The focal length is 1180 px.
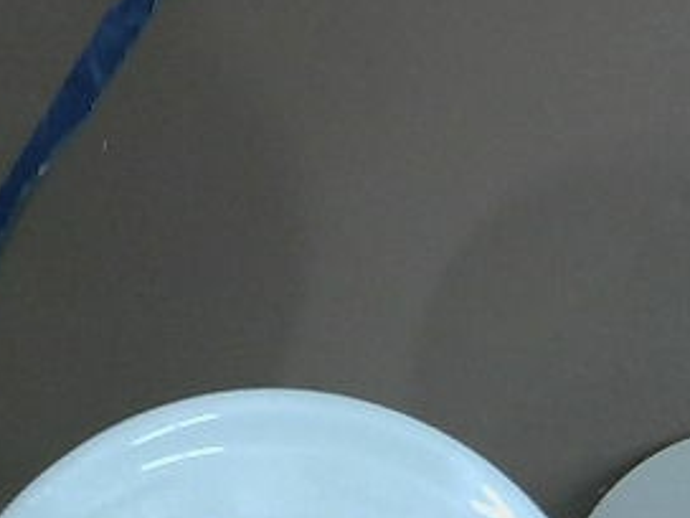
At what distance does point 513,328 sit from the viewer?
0.308 metres

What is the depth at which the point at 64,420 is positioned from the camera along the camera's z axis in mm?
291

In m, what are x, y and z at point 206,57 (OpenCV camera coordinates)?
(-0.035, -0.051, 0.294)

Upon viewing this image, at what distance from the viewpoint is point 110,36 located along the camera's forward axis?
290 millimetres

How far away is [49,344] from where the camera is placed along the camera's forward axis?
0.951 feet

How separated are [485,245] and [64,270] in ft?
0.351

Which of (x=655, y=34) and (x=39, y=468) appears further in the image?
(x=655, y=34)

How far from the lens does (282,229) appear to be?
298mm

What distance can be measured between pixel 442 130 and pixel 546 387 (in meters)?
0.071

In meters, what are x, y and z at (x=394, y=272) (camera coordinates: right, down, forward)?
(0.012, 0.003, 0.303)

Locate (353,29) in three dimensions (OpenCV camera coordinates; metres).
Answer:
(0.002, -0.058, 0.300)

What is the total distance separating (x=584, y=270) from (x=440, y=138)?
0.050 m

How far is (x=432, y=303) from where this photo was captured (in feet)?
1.000

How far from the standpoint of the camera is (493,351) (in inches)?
12.11

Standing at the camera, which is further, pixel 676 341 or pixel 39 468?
pixel 676 341

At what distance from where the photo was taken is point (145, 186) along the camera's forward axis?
0.960 feet

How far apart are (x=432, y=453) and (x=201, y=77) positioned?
14.5 centimetres

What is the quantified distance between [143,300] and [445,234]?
79 millimetres

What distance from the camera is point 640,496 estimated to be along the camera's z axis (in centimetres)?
29.8

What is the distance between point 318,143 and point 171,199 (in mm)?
40
